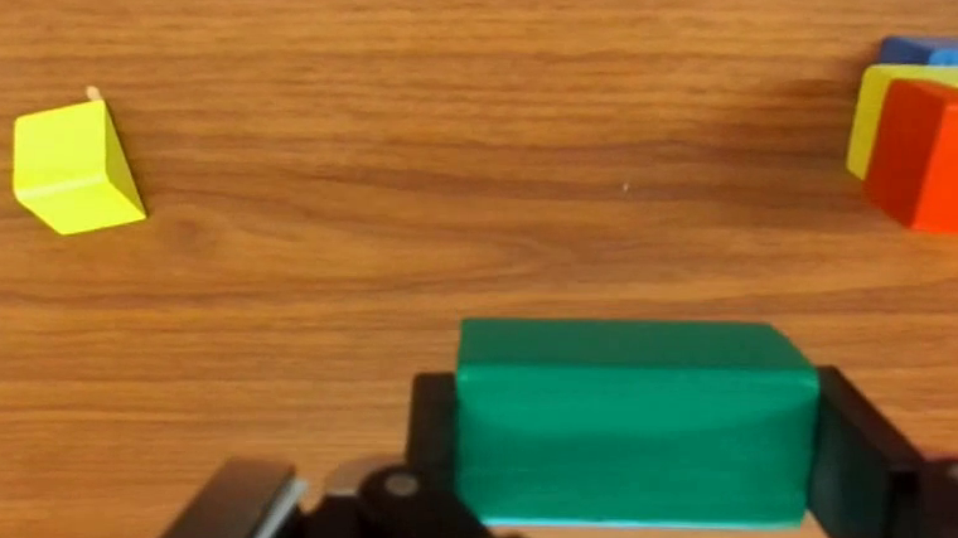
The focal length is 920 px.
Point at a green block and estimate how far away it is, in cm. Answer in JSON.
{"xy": [632, 422], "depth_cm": 15.2}
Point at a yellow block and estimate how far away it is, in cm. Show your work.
Pixel: (71, 170)
Edges: (59, 109), (85, 229)
Apparent size = √((85 - 59)² + (229 - 109)²) = 123 px
Physical size ≈ 3.7 cm
Depth = focal length · physical size / apparent size = 920 · 3.7 / 123 = 27.7 cm
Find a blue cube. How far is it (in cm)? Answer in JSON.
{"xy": [906, 51], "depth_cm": 26.4}
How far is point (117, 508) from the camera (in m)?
0.348
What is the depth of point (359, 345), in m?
0.318
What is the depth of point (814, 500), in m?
0.156
